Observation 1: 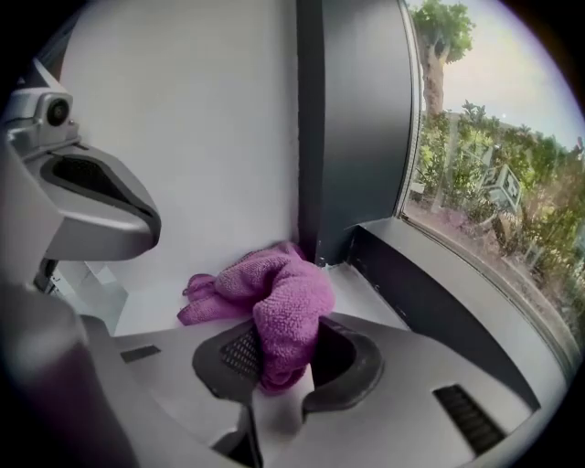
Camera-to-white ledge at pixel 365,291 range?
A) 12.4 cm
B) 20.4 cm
A) 12.4 cm
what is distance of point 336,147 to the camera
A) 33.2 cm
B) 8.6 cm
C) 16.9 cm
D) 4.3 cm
B) 8.6 cm
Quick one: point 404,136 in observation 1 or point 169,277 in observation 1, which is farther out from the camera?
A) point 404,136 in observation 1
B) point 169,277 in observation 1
B) point 169,277 in observation 1
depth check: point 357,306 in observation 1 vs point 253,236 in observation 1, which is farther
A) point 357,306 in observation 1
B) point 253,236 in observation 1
B) point 253,236 in observation 1
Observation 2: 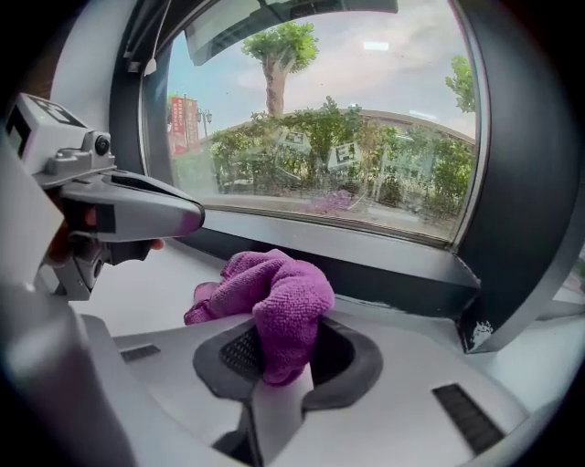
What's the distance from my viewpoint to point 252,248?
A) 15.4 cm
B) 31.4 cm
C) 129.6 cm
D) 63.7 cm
A) 15.4 cm
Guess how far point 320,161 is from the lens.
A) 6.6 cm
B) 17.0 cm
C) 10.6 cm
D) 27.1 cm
B) 17.0 cm
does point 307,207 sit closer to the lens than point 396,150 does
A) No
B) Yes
A) No
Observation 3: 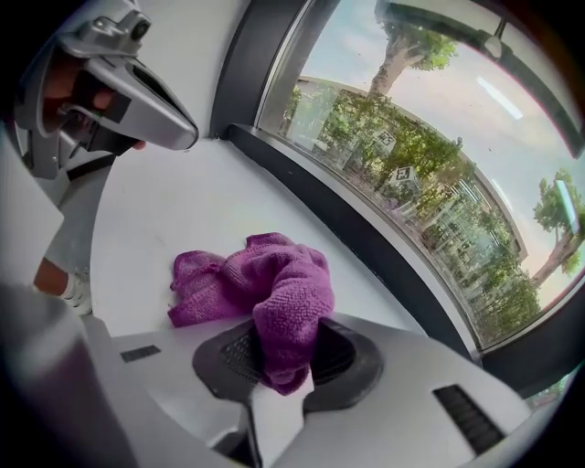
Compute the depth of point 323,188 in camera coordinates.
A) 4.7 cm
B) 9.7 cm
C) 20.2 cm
C) 20.2 cm
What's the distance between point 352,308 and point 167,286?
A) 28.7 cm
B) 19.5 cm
B) 19.5 cm
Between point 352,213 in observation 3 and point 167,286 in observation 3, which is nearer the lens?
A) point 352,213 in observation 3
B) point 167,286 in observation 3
B) point 167,286 in observation 3
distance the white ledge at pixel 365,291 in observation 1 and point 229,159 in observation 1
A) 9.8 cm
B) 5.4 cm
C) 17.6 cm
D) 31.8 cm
C) 17.6 cm
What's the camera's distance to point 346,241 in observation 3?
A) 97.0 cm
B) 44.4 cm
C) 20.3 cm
C) 20.3 cm
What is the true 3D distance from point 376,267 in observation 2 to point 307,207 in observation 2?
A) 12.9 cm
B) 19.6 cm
A) 12.9 cm
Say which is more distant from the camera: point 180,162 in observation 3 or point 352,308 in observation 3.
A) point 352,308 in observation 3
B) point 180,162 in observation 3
B) point 180,162 in observation 3
